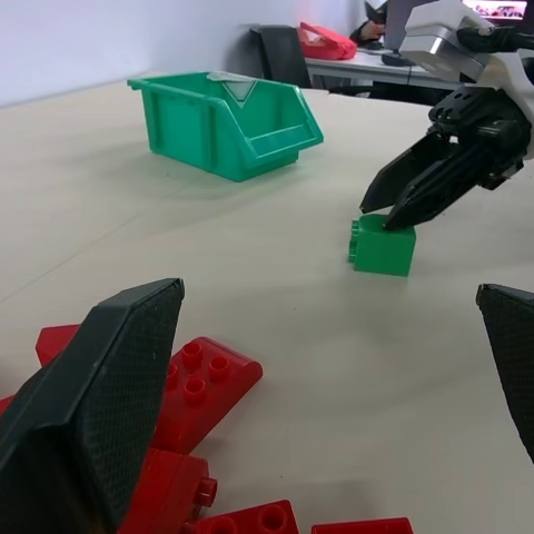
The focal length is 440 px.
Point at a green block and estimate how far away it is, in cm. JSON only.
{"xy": [381, 250], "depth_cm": 29.6}
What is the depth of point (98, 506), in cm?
6.3
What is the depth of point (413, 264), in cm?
32.2
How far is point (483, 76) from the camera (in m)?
0.273
